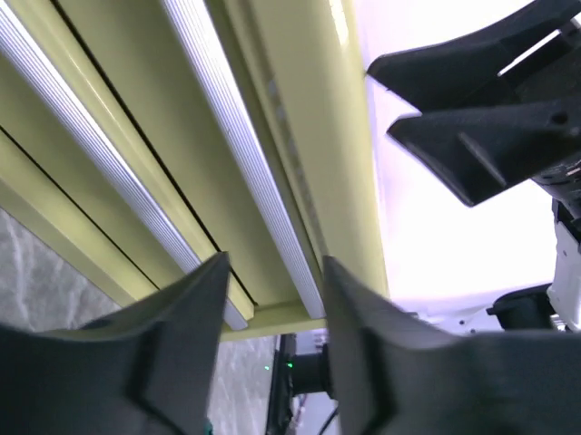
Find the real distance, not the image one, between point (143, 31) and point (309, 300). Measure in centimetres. 15.9 centimetres.
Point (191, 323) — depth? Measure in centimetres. 9.3 centimetres.
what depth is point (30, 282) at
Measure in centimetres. 18.2 centimetres.
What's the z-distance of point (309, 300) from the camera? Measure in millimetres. 213 millimetres.
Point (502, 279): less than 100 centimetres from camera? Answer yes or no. Yes.
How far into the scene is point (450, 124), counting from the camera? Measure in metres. 0.178 metres.
